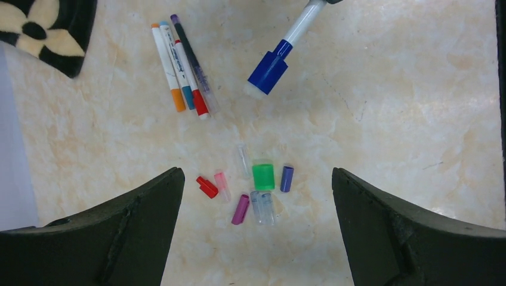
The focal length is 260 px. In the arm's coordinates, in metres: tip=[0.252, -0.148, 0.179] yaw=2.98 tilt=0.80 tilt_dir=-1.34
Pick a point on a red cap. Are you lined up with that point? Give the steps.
Red cap: pixel (207, 187)
Where the gripper would land if lowered vertically: (310, 140)
Error right in the picture ~ -0.130 m
Error up in the picture ~ -0.069 m
Picture right, in the arm's axes = (cos(yaw), sin(yaw)) = (cos(2.98), sin(2.98)) = (-0.987, 0.161)
Picture up, in the arm's axes = (-sin(yaw), cos(yaw)) = (-0.161, -0.987)
Move = error right * picture right + error up * picture up = -0.130 * (-0.987, 0.161) + (-0.069) * (-0.161, -0.987) = (0.139, 0.047) m
Goal = tip + move = (0.252, -0.148) + (0.139, 0.047) = (0.391, -0.101) m
Length of the move = sqrt(0.139**2 + 0.047**2) = 0.147 m
Lined up (within 0.02 m)? 0.147 >= 0.02, so no
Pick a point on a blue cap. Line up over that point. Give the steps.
Blue cap: pixel (271, 68)
Where the gripper would land if lowered vertically: (310, 140)
Error right in the picture ~ 0.002 m
Error up in the picture ~ 0.063 m
Picture right, in the arm's axes = (cos(yaw), sin(yaw)) = (cos(2.98), sin(2.98)) = (-0.987, 0.161)
Picture up, in the arm's axes = (-sin(yaw), cos(yaw)) = (-0.161, -0.987)
Move = error right * picture right + error up * picture up = 0.002 * (-0.987, 0.161) + 0.063 * (-0.161, -0.987) = (-0.012, -0.062) m
Goal = tip + move = (0.252, -0.148) + (-0.012, -0.062) = (0.240, -0.210) m
Length of the move = sqrt((-0.012)**2 + (-0.062)**2) = 0.063 m
Lined up already (within 0.02 m)? 0.063 >= 0.02, so no
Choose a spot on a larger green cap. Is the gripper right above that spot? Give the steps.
Larger green cap: pixel (262, 169)
Where the gripper would land if lowered vertically: (310, 140)
Error right in the picture ~ -0.053 m
Error up in the picture ~ -0.037 m
Picture right, in the arm's axes = (cos(yaw), sin(yaw)) = (cos(2.98), sin(2.98)) = (-0.987, 0.161)
Picture up, in the arm's axes = (-sin(yaw), cos(yaw)) = (-0.161, -0.987)
Move = error right * picture right + error up * picture up = -0.053 * (-0.987, 0.161) + (-0.037) * (-0.161, -0.987) = (0.058, 0.028) m
Goal = tip + move = (0.252, -0.148) + (0.058, 0.028) = (0.310, -0.120) m
Length of the move = sqrt(0.058**2 + 0.028**2) = 0.064 m
Lined up (within 0.02 m)? 0.064 >= 0.02, so no
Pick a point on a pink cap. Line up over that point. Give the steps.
Pink cap: pixel (220, 179)
Where the gripper would land if lowered vertically: (310, 140)
Error right in the picture ~ -0.112 m
Error up in the picture ~ -0.056 m
Picture right, in the arm's axes = (cos(yaw), sin(yaw)) = (cos(2.98), sin(2.98)) = (-0.987, 0.161)
Picture up, in the arm's axes = (-sin(yaw), cos(yaw)) = (-0.161, -0.987)
Move = error right * picture right + error up * picture up = -0.112 * (-0.987, 0.161) + (-0.056) * (-0.161, -0.987) = (0.120, 0.037) m
Goal = tip + move = (0.252, -0.148) + (0.120, 0.037) = (0.372, -0.111) m
Length of the move = sqrt(0.120**2 + 0.037**2) = 0.126 m
Lined up already (within 0.02 m)? 0.126 >= 0.02, so no
